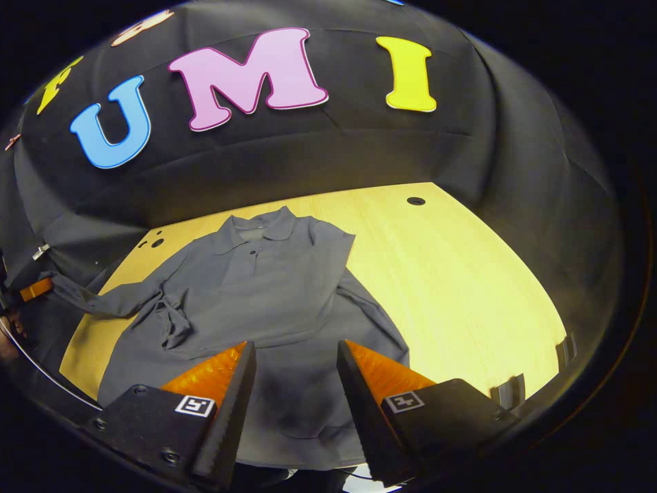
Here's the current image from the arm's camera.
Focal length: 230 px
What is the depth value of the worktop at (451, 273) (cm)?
36.1 cm

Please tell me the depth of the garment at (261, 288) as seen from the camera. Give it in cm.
36.6 cm

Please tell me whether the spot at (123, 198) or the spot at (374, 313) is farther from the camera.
the spot at (123, 198)

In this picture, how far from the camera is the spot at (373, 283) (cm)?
37.0 cm

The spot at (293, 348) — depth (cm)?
27.6 cm

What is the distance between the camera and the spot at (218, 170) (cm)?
52.9 cm

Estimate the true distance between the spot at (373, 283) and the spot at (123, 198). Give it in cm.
77.5 cm

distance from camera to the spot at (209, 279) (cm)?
40.4 cm

